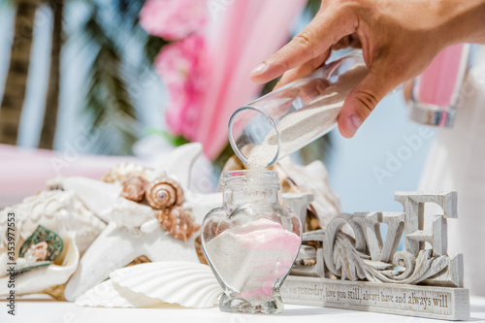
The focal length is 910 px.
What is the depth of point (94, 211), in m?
0.78
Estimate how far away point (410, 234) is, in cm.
65.9
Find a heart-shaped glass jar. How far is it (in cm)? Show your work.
Location: (251, 242)
Edge pixels: (250, 171), (251, 312)
Span in the image = sqrt((251 - 250)^2 + (312 - 171)^2) = 141 px
Real span ≈ 10.0 cm
Depth = focal length * real span / span in the image = 910 * 10.0 / 141 = 64.5 cm
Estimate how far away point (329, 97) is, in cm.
69.7
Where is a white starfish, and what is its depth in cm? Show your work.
Location: (135, 224)
Edge pixels: (65, 290), (201, 150)
Span in the image = sqrt((201 - 65)^2 + (290 - 150)^2) = 195 px
Real span ≈ 16.3 cm
Depth = focal length * real span / span in the image = 910 * 16.3 / 195 = 76.1 cm
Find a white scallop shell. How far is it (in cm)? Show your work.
Location: (155, 286)
Edge pixels: (76, 302), (217, 282)
Span in the image = sqrt((217 - 76)^2 + (302 - 282)^2) = 142 px
Real span ≈ 10.7 cm
Depth = focal length * real span / span in the image = 910 * 10.7 / 142 = 68.6 cm
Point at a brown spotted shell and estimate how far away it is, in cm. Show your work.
Location: (177, 222)
Edge pixels: (157, 211), (196, 231)
Span in the image = sqrt((196 - 157)^2 + (231 - 211)^2) = 44 px
Real span ≈ 3.6 cm
Depth = focal length * real span / span in the image = 910 * 3.6 / 44 = 74.5 cm
